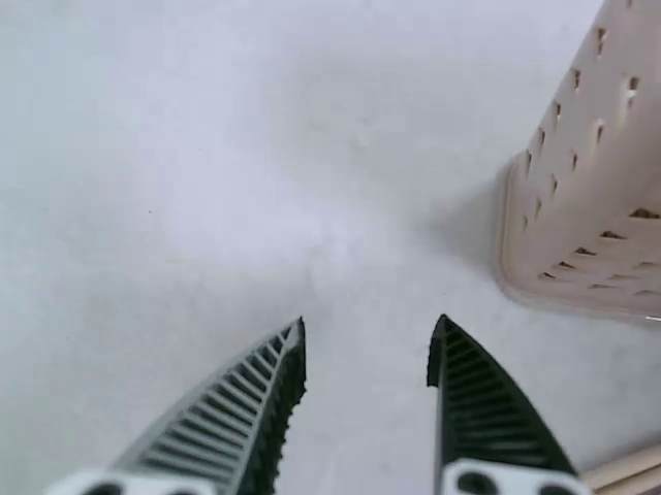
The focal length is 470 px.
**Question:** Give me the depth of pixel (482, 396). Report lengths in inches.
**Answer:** Roughly 3.8 in.

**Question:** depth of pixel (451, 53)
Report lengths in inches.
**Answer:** 8.7 in from the camera.

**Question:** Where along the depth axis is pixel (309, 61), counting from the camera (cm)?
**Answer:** 23.1 cm from the camera.

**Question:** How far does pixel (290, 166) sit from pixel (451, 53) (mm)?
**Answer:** It comes to 93 mm.

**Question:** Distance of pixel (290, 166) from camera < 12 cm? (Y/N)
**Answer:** N

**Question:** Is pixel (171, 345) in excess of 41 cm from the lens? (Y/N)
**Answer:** N

